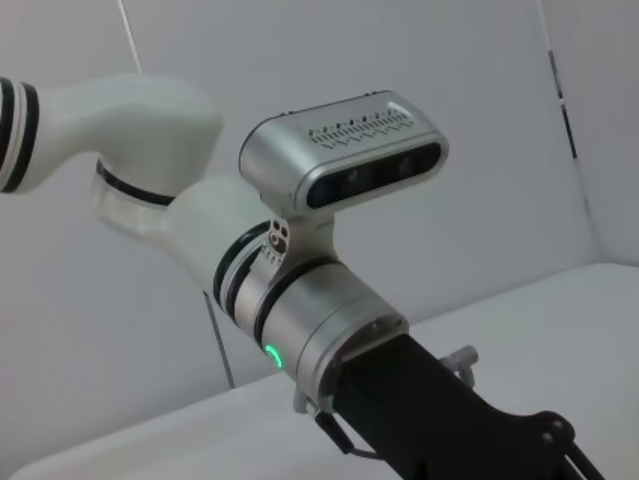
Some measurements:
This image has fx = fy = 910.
* **the surface at (360, 56) range from camera (millimeters):** 864
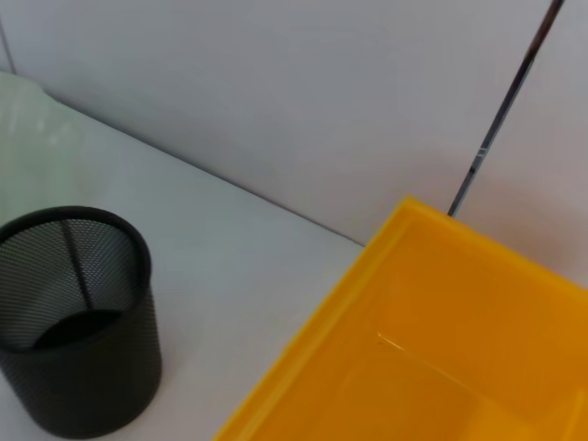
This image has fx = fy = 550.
* **the surface at (423, 241) range from camera (millimeters):** 315
